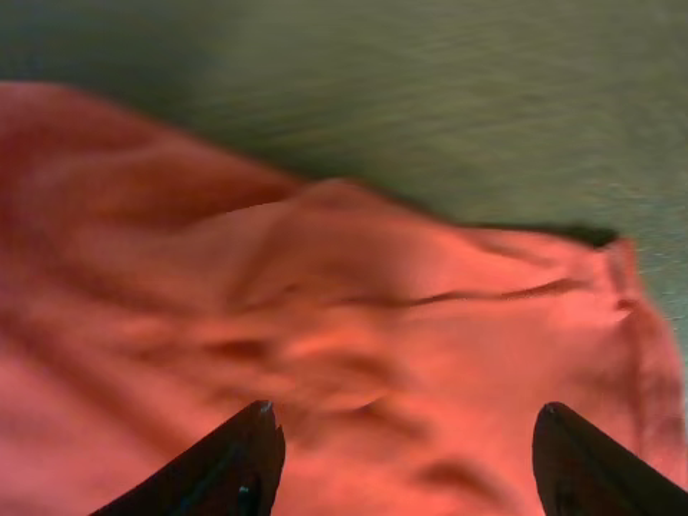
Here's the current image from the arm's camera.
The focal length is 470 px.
[INFO] depth reading for the rumpled fabric seen at (380, 330) (meters): 0.18
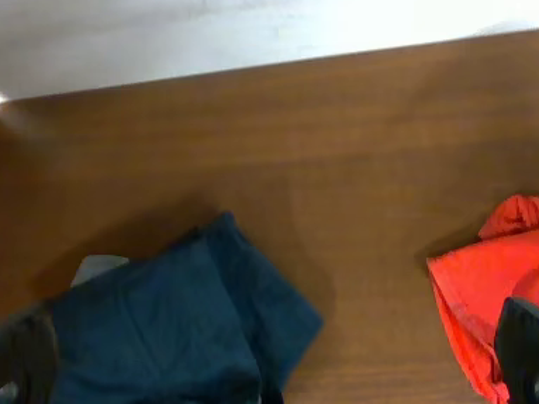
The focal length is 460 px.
[INFO] depth reading for the navy garment seen at (166, 317) (meters): 0.46
